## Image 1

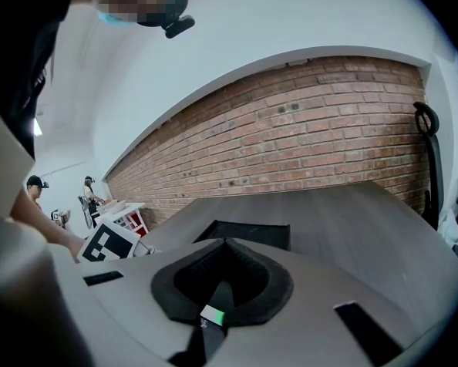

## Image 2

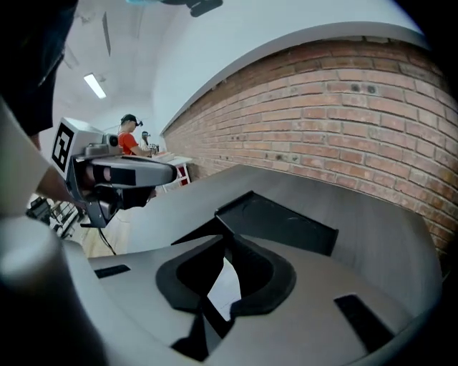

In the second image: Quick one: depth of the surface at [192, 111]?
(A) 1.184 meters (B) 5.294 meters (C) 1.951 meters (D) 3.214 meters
A
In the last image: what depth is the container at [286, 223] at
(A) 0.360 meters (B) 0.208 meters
B
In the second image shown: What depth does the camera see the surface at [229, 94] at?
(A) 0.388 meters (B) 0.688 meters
B
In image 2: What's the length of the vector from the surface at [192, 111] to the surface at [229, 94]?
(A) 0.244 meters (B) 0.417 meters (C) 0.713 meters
C
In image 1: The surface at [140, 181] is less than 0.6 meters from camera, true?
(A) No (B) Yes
A
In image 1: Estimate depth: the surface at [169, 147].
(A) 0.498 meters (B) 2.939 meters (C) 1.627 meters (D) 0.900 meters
D
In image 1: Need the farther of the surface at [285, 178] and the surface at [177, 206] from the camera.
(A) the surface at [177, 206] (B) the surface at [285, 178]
A
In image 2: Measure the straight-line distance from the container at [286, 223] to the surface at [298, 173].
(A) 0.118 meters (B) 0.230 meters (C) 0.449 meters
C
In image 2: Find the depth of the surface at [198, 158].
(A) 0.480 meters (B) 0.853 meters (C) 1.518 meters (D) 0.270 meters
C
